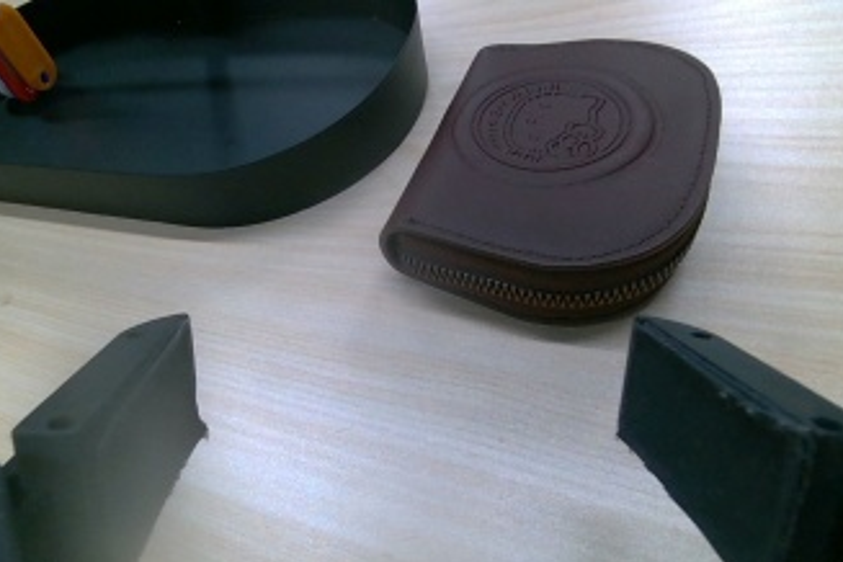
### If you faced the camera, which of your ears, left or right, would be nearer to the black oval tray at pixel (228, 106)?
right

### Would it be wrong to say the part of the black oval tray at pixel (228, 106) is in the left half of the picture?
no

